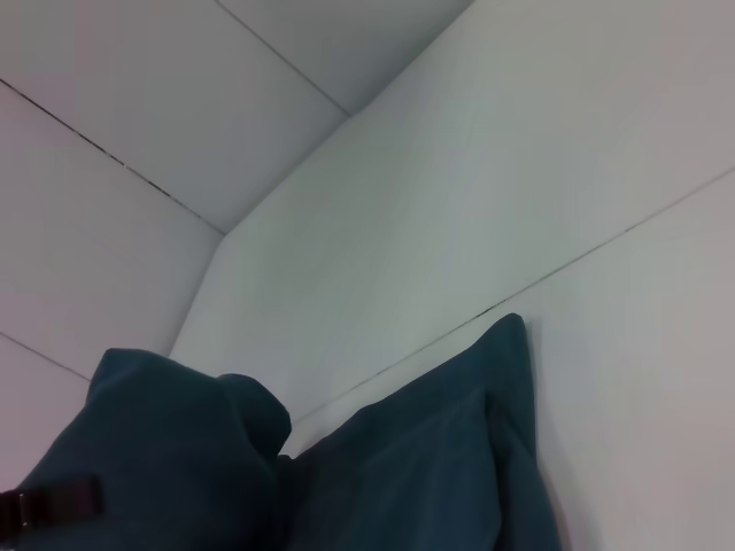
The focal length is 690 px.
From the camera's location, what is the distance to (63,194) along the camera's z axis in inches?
44.89

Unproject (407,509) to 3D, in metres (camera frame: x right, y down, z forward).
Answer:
(0.020, 0.141, 0.427)

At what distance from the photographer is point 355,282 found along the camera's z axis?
699 millimetres

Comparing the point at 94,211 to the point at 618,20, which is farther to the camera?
the point at 94,211

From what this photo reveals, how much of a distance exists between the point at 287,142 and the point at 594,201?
758 mm

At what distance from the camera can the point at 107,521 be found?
0.40 metres

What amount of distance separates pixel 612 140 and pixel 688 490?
0.27 m

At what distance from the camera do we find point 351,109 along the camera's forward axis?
1077 mm

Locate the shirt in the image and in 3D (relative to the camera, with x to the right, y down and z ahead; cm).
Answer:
[443,471], at (4.2, 11.6, 42.0)

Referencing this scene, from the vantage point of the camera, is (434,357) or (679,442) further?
(434,357)

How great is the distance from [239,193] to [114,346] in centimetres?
34.0

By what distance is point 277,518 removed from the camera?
1.673ft

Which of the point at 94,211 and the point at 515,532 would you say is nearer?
the point at 515,532

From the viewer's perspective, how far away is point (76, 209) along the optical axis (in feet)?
3.76

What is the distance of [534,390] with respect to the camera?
15.78 inches

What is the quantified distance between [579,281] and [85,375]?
32.74 inches

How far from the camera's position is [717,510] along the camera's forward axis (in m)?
0.28

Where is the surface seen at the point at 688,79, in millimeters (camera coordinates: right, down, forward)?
(204, -129, 457)
